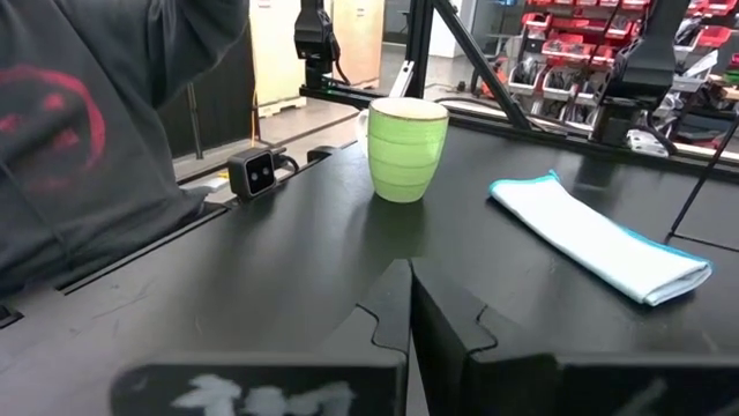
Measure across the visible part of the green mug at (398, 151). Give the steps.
Actual size ≈ 12.1 cm
Opposite edges: (391, 200), (406, 97)
Apparent size = √((406 - 391)² + (200 - 97)²) = 104 px
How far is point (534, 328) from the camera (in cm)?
28.2
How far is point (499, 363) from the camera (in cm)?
4.6
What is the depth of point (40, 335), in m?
0.255
